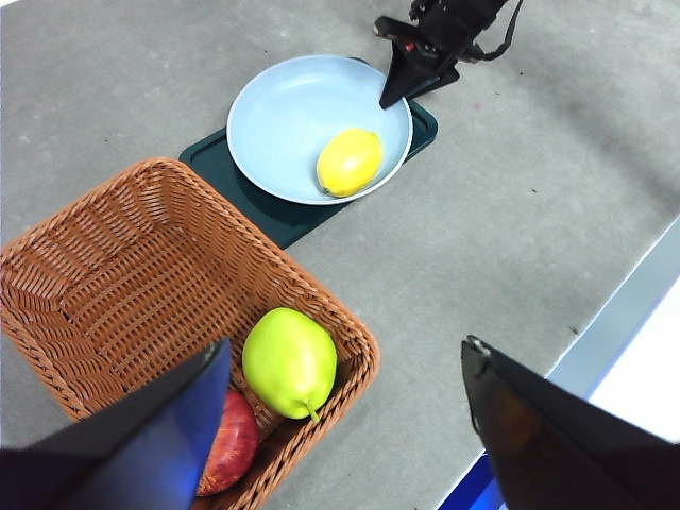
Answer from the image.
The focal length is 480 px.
Input: Ignore everything else; how wide is the lemon at x=351, y=160? Give it in centimeters. Digits only.
Output: 7.7
Input: which of the plate at x=286, y=117 and the wicker basket at x=117, y=255 does the camera see from farther away
Output: plate
Input: Estimate the distance between the camera and the lemon at x=351, y=160. Give it in centimeters. Digits only.
Output: 47.6
